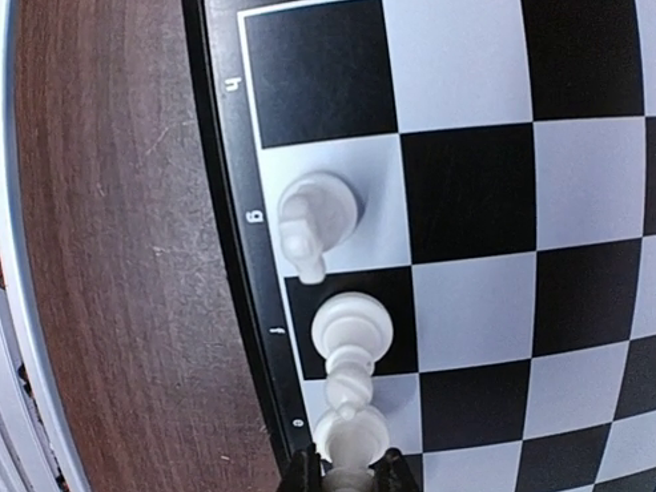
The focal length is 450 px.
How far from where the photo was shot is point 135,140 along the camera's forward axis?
12.0 cm

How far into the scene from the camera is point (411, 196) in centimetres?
10.1

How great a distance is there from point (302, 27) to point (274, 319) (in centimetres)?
7.2

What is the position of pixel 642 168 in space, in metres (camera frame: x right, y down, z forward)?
(0.078, -0.019, 0.093)

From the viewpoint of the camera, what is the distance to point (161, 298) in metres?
0.136

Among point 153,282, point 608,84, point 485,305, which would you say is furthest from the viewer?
point 153,282

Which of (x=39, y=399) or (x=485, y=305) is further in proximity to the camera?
(x=39, y=399)

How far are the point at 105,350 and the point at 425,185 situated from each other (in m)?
0.123

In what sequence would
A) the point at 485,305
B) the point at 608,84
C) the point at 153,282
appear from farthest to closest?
the point at 153,282 > the point at 485,305 > the point at 608,84

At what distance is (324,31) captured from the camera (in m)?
0.091

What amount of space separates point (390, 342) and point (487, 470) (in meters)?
0.064

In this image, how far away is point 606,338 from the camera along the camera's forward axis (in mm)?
109

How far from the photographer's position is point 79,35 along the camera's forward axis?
4.37 inches

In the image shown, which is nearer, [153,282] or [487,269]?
[487,269]

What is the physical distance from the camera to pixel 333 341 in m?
0.103

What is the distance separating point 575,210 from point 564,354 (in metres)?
0.041

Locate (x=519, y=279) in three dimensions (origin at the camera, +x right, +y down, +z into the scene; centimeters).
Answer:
(4.8, 0.9, 10.5)

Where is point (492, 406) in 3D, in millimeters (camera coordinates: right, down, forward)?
(47, 46, 119)

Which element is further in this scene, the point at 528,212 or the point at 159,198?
the point at 159,198

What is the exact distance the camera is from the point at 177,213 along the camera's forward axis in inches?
4.98

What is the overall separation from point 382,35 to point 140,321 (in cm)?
11.4

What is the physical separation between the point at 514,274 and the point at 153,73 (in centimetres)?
11.0

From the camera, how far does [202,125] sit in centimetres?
10.2
